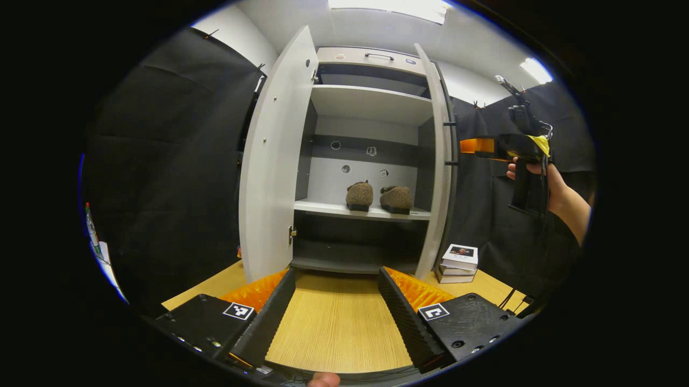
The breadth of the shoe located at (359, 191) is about 2.9 inches.
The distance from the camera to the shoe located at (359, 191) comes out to 18.4 inches.
